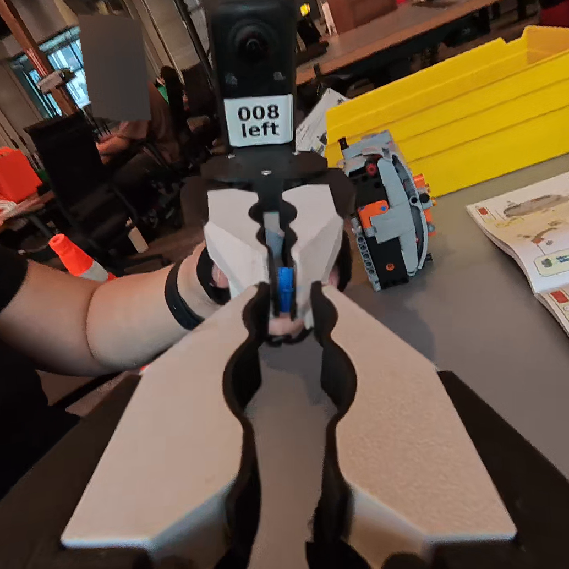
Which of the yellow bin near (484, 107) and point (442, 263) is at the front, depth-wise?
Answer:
point (442, 263)
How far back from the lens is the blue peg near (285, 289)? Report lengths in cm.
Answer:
15.9 centimetres
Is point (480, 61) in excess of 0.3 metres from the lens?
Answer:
yes
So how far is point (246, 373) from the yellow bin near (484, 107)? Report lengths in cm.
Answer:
46.1 centimetres
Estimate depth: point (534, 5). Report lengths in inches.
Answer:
201.7 inches
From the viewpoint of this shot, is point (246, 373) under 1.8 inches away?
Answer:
no
